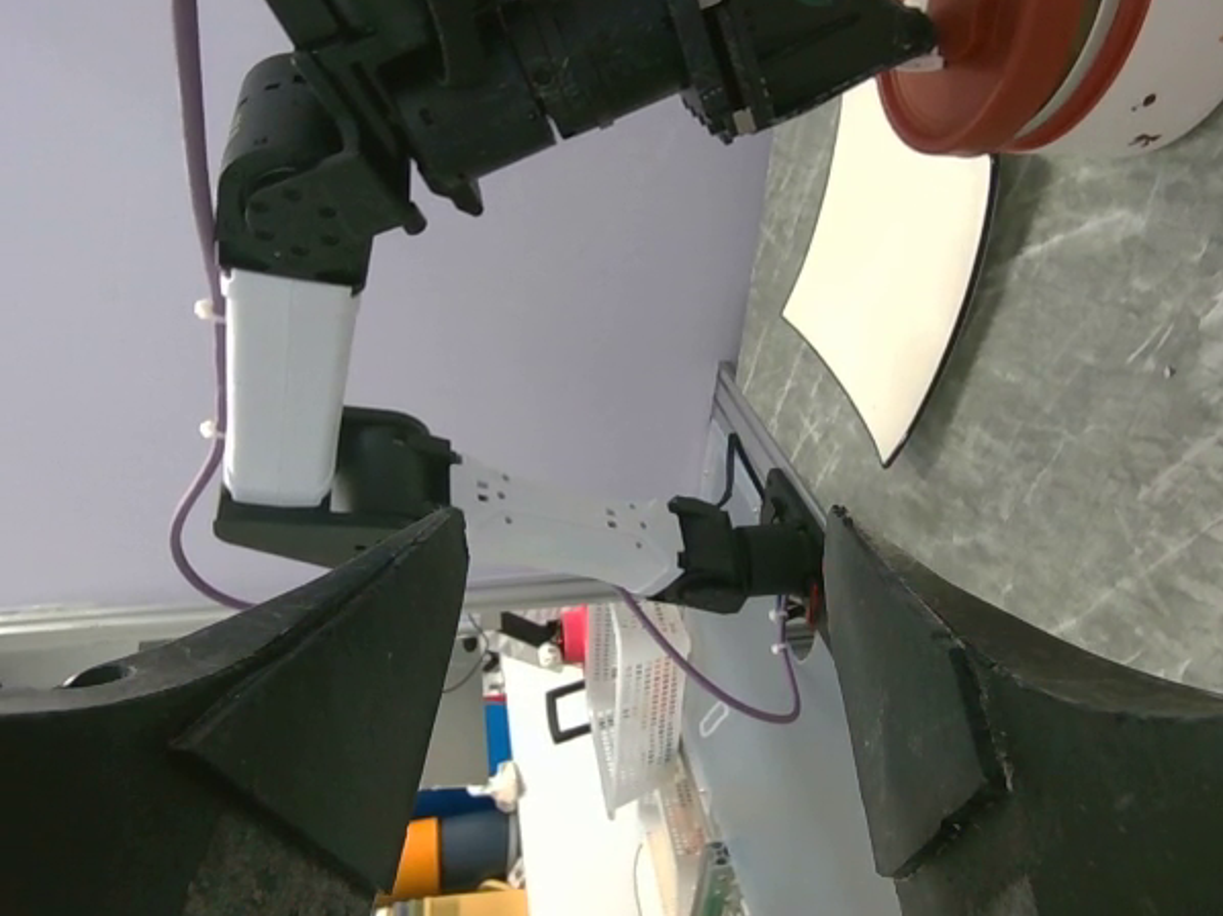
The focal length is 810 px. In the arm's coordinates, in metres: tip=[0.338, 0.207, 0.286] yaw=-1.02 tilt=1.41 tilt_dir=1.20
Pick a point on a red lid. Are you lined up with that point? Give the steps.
Red lid: at (1007, 11)
Where the gripper would land if it went straight down: right of the image
Error right in the image ≈ -0.101 m
Error up in the image ≈ 0.174 m
Image right, in the arm's axes = (cos(yaw), sin(yaw)) = (cos(-1.02), sin(-1.02)) = (0.523, -0.852)
Image up, in the arm's axes = (-sin(yaw), cos(yaw)) = (0.852, 0.523)
Move = error right · image right + error up · image up = -0.101 · (0.523, -0.852) + 0.174 · (0.852, 0.523) = (0.095, 0.177) m
New position = tip + move = (0.338, 0.207) + (0.095, 0.177) = (0.433, 0.384) m
Distance to move = √(0.095² + 0.177²) = 0.201 m
Lined up (within 0.02 m)? 0.201 ≥ 0.02, so no
